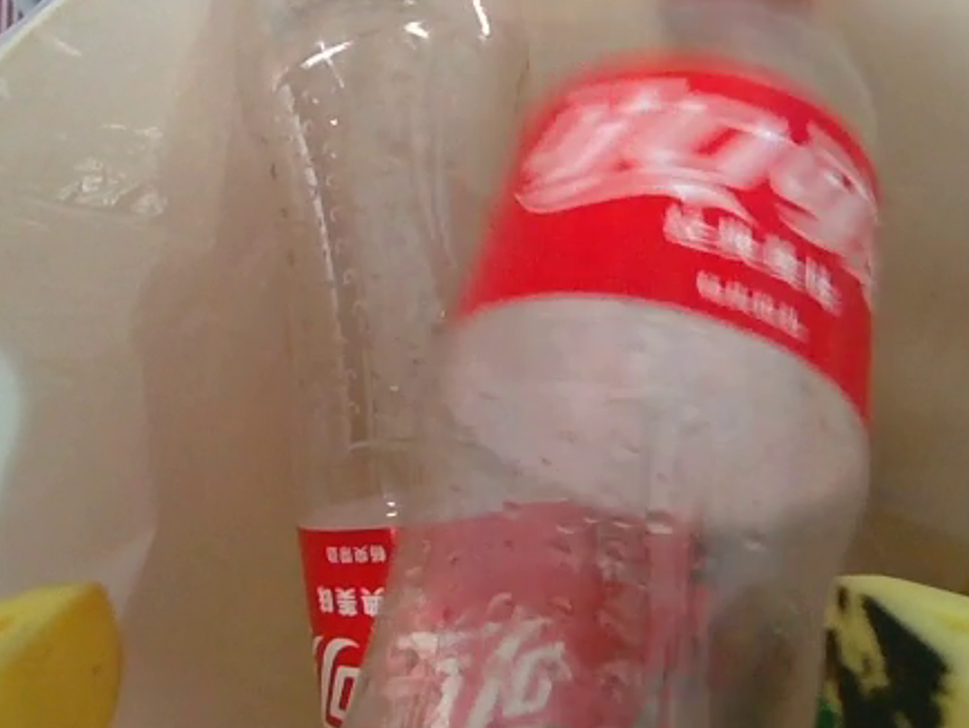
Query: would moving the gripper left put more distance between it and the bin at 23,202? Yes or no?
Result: No.
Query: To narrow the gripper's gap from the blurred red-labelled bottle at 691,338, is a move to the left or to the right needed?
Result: Right.
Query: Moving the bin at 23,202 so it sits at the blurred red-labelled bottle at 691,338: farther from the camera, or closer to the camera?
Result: Closer.
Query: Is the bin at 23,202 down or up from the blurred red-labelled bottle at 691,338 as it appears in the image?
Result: Up.
